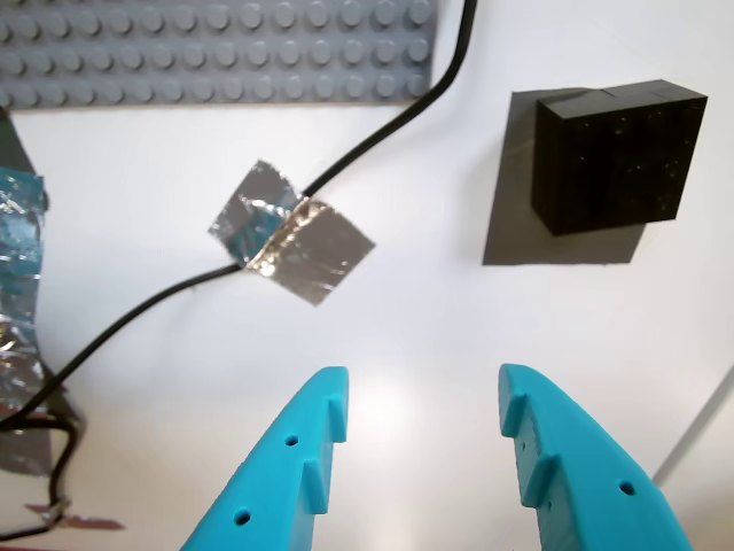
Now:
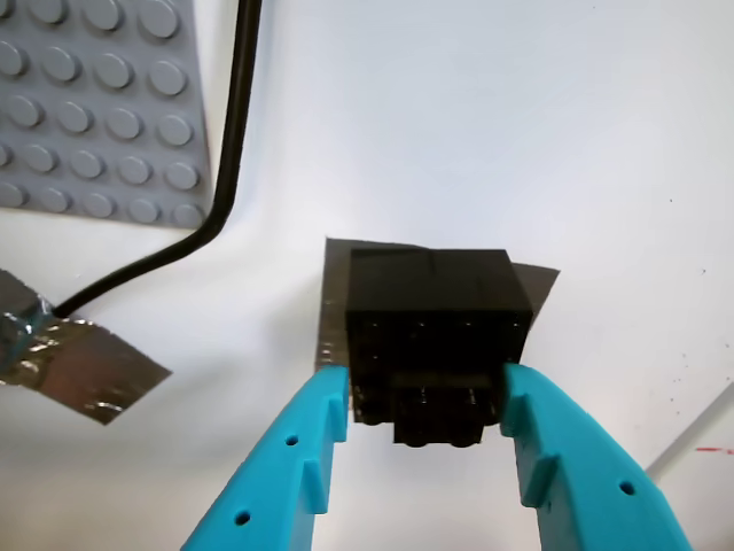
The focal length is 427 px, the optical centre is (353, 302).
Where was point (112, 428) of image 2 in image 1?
[323, 308]
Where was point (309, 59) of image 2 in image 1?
out of view
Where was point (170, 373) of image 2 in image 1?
[374, 245]
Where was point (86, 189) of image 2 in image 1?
[349, 76]
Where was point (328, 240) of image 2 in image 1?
[513, 94]
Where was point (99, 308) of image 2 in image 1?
[334, 187]
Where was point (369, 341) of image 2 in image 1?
[573, 150]
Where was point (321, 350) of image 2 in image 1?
[499, 206]
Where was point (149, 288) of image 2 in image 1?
[371, 166]
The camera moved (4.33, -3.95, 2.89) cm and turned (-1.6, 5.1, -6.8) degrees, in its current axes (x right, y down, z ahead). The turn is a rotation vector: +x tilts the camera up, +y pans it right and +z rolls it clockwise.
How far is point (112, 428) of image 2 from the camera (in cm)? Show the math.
Same point in image 1: (323, 308)
Lens distortion: small
Corrected for the turn = (323, 308) rotated by (1.6, -5.1, 6.8) degrees = (285, 290)
Disparity in x = 285 - 112 = 173 px
Pixels from centre = 285 - 353 = -68 px
Depth = (focal length · move right - pixels from centre · move ahead) / disparity = (427 · 4.33 - (-68) · 2.89) / 173 = (1848.91 - (-196.52)) / 173 = 2045.43 / 173 = 11.8 cm
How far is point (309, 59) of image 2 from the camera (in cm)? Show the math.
Same point in image 1: out of view, so can't triangulate
Depth by eye ≈ 6.8 cm
